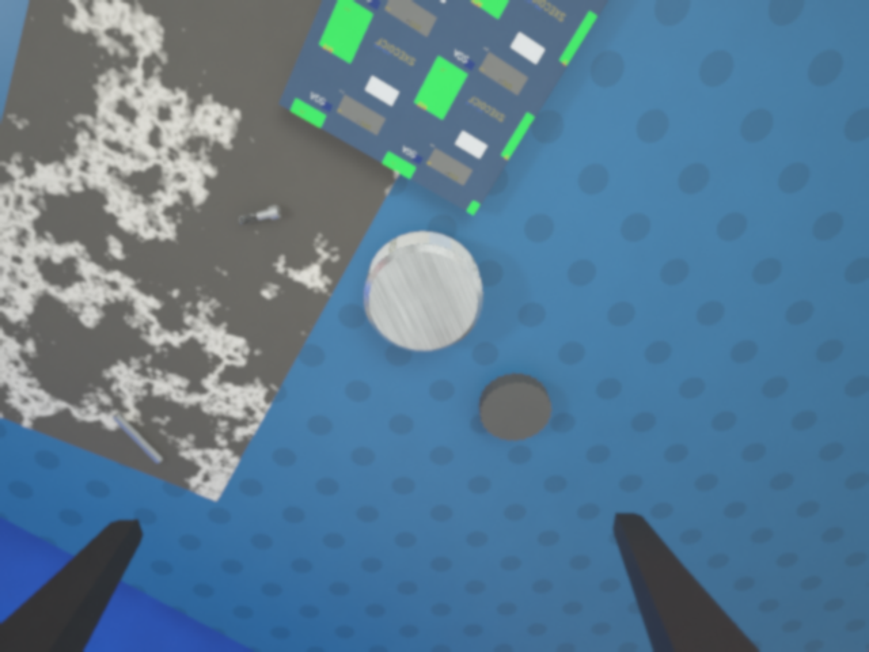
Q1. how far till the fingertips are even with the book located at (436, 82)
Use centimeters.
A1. 31.5 centimeters

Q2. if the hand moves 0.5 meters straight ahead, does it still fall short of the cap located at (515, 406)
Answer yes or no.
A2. No

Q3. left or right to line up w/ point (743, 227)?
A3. Right

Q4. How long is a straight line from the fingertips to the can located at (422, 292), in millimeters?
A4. 311 millimeters

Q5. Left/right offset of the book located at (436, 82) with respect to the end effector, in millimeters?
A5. Right by 13 millimeters

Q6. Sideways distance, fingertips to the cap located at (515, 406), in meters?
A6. Right by 0.078 meters

